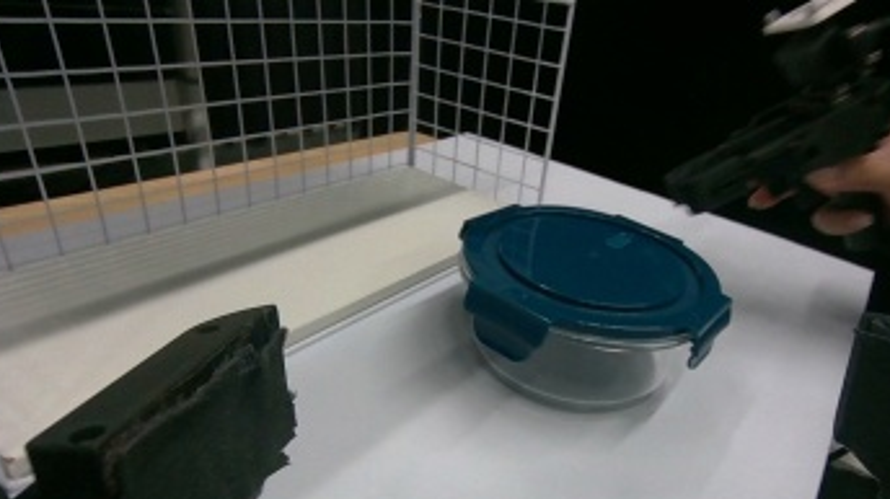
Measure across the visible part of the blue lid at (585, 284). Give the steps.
Physical span ≈ 13.8 cm
Endpoints: (470, 279), (720, 290)
Apparent span = √((720 − 470)² + (290 − 279)²) = 250 px
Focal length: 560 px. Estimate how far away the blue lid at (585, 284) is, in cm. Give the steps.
Depth = focal length × physical span / apparent span = 560 × 13.8 / 250 = 30.9 cm
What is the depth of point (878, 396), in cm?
7.9
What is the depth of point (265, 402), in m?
0.08
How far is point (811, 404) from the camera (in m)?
0.34
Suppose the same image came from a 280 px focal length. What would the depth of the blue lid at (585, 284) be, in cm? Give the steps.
Depth = focal length × physical span / apparent span = 280 × 13.8 / 250 = 15.5 cm
